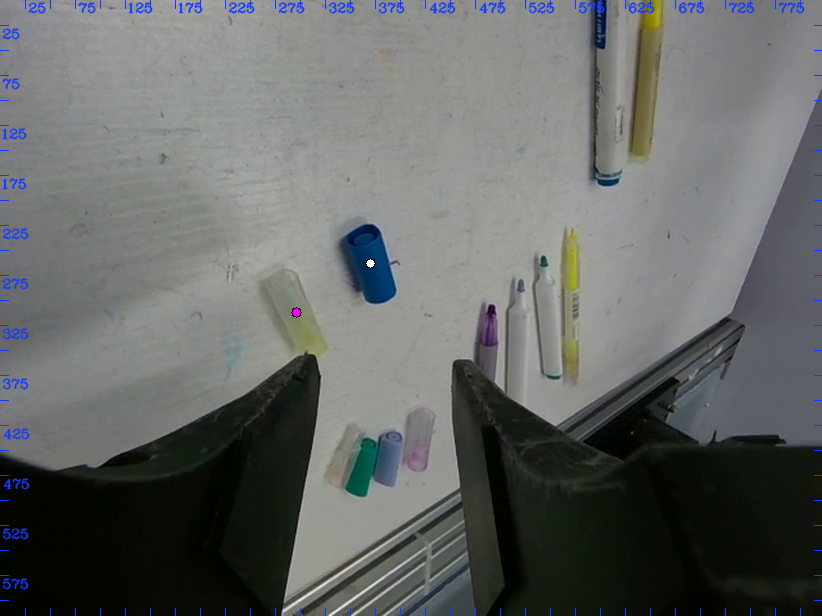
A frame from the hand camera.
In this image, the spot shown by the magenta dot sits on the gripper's left.
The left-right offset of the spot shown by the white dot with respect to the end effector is 0.3 inches to the left.
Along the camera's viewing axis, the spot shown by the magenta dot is 7.8 inches out.
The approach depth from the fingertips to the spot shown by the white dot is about 2.5 inches.
